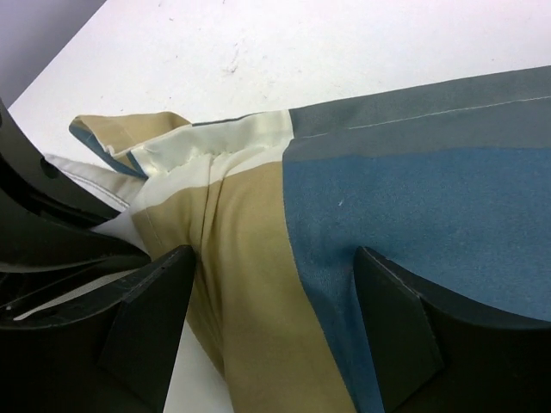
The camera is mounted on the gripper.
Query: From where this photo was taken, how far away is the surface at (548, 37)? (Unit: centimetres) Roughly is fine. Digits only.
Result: 38
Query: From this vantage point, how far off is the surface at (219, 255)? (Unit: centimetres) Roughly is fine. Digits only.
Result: 16
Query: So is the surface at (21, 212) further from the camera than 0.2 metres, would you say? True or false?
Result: false
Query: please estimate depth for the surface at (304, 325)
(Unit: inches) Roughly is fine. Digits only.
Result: 6
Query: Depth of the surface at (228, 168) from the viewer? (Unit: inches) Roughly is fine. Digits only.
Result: 7
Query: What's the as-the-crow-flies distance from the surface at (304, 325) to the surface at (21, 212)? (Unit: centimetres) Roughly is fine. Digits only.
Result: 12
